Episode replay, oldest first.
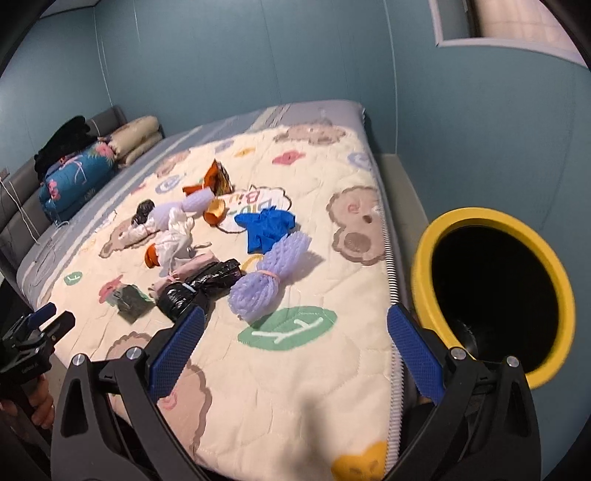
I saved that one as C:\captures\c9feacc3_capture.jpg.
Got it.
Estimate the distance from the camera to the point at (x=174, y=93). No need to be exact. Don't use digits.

fifty-nine inches

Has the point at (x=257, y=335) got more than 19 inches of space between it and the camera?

no

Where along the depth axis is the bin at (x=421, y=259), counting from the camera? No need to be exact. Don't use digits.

nine inches

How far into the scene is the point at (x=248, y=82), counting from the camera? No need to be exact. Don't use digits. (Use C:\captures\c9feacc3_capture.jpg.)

fifty-six inches

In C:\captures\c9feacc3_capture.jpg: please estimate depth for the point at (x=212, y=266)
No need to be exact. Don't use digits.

eleven inches

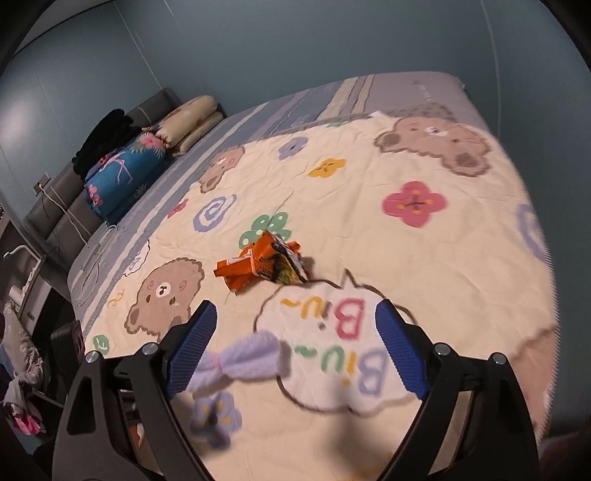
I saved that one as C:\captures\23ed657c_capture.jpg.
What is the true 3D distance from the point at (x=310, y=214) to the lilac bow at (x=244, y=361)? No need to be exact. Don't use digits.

nine inches

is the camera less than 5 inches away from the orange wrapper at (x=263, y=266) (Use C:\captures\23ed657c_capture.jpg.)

no

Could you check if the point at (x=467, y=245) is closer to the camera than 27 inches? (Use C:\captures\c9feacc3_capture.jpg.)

yes

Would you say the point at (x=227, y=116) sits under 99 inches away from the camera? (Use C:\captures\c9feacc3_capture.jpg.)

yes

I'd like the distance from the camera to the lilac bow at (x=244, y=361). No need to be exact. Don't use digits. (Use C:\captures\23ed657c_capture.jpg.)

eight inches

